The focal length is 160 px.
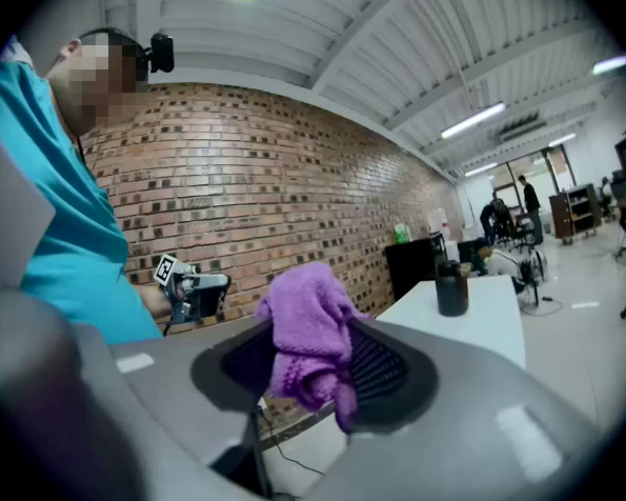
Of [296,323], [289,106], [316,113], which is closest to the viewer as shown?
[296,323]

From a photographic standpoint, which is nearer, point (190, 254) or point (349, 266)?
point (190, 254)

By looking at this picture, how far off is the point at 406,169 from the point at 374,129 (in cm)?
75.2

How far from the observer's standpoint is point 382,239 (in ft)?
4.384

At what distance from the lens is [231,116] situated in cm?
76.3

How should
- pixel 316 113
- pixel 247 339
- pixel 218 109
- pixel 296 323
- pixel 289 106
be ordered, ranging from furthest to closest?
pixel 316 113, pixel 289 106, pixel 218 109, pixel 296 323, pixel 247 339

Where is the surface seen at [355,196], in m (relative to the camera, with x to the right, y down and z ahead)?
(0.343, -0.440, 1.226)

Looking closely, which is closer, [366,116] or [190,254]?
[190,254]

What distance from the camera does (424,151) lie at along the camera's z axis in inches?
113.85

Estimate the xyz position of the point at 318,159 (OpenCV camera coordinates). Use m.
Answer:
(0.039, -0.676, 1.075)

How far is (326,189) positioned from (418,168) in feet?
7.750

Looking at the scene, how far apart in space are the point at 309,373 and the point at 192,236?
30.80 inches

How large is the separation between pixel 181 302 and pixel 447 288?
848 millimetres

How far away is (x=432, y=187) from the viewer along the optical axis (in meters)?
2.597

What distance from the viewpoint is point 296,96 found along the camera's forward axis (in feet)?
3.506

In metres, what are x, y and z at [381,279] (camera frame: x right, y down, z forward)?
(0.566, 0.244, 1.252)

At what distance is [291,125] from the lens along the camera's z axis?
0.996m

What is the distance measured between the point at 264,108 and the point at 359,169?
94.2 cm

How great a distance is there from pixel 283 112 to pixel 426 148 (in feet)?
12.070

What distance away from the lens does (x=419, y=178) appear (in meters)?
2.216

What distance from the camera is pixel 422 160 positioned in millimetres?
2598

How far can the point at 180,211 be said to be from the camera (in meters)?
0.603
